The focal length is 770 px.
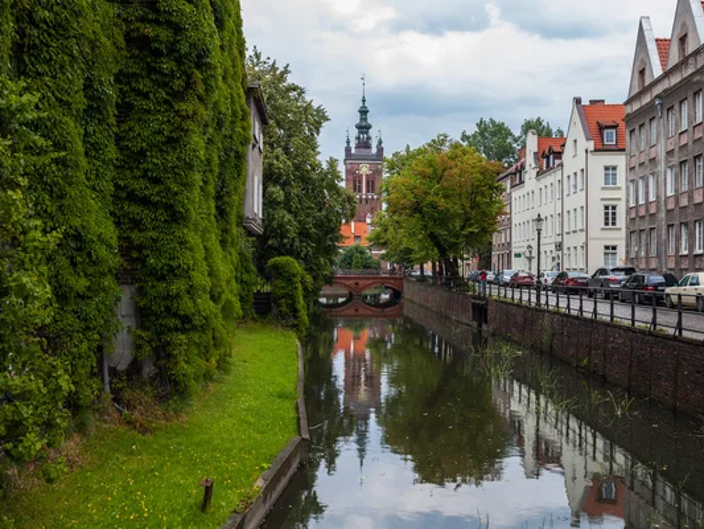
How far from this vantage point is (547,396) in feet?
71.3

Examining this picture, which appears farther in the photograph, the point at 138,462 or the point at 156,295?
the point at 156,295

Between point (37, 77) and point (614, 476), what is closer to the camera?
point (37, 77)

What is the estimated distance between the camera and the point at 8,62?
864 centimetres

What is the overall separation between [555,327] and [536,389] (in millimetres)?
5997

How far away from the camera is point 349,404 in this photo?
70.6 ft

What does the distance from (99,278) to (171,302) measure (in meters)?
2.34

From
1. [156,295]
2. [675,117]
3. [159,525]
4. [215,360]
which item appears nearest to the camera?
[159,525]

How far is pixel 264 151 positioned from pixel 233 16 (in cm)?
2071

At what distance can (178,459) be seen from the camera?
11.2 m

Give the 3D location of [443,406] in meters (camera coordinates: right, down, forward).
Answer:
(2.46, 3.83, 20.80)

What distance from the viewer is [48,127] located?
10.3 m

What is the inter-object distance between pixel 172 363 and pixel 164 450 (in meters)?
2.44

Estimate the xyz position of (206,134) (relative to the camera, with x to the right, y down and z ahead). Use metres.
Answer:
(-2.97, -2.66, 15.82)

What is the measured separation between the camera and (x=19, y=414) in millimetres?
6737

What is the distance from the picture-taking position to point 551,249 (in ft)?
221

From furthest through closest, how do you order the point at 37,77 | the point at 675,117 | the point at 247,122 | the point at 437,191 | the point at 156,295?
1. the point at 437,191
2. the point at 675,117
3. the point at 247,122
4. the point at 156,295
5. the point at 37,77

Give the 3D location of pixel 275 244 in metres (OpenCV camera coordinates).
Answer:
(-3.90, -1.04, 39.43)

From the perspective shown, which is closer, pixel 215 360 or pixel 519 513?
pixel 519 513

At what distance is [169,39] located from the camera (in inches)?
550

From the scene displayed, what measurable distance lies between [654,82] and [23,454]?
4050 centimetres

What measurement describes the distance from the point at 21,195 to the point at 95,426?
585cm

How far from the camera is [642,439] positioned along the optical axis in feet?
52.3
